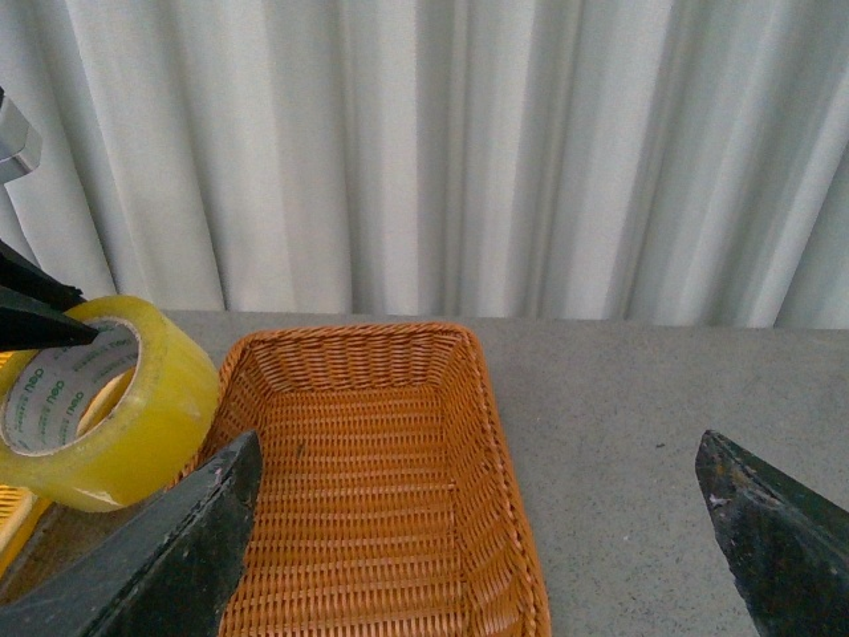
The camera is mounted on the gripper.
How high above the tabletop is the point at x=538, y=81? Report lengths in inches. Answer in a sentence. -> It's 11.4 inches up.
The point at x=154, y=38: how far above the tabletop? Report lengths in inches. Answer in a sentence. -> It's 12.8 inches up.
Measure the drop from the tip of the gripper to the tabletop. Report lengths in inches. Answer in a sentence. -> The drop is 10.7 inches.
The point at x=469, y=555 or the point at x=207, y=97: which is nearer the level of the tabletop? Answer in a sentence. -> The point at x=469, y=555 is lower.
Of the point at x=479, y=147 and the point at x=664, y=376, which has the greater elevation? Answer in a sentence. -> It's the point at x=479, y=147.
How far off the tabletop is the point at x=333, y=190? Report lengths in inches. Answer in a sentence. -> Its height is 6.6 inches.
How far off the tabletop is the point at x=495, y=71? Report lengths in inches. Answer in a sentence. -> It's 11.7 inches up.
